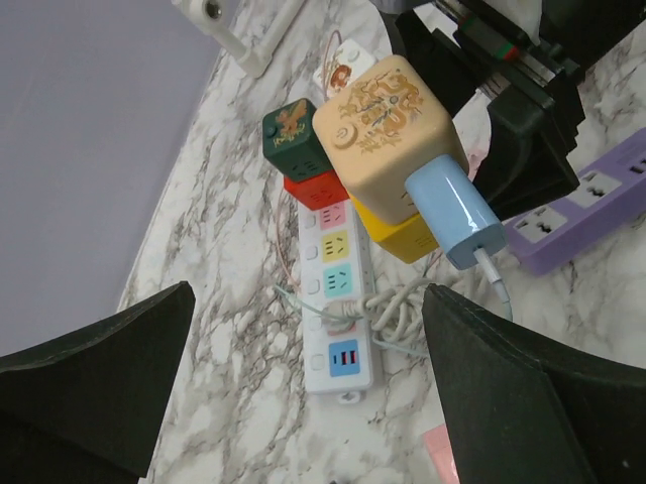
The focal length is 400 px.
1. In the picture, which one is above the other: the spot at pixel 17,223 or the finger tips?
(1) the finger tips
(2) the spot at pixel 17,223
2
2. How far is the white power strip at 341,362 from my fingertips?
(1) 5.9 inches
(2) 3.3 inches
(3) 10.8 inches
3
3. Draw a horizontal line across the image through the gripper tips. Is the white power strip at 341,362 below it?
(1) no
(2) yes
2
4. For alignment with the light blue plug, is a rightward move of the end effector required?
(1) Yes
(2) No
1
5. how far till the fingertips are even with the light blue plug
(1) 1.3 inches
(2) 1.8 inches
1
